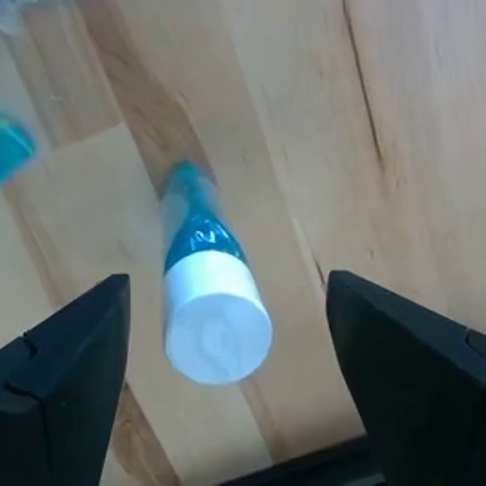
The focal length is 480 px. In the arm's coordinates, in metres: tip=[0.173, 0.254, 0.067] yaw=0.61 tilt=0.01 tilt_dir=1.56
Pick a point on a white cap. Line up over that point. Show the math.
White cap: at (209, 304)
Where the gripper would land: (239, 296)
Gap right in the picture ~ -0.008 m
Gap up in the picture ~ 0.007 m
Picture right, in the arm's axes = (cos(yaw), sin(yaw)) = (cos(0.61), sin(0.61)) = (0.820, 0.573)
Picture up, in the arm's axes = (-sin(yaw), cos(yaw)) = (-0.573, 0.820)
Move = gap right * picture right + gap up * picture up = -0.008 * (0.820, 0.573) + 0.007 * (-0.573, 0.820) = (-0.011, 0.001) m
New position = tip + move = (0.173, 0.254) + (-0.011, 0.001) = (0.162, 0.255) m
Distance to move = sqrt((-0.011)**2 + 0.001**2) = 0.011 m
Lined up before moving (within 0.02 m)? 0.011 < 0.02, so yes
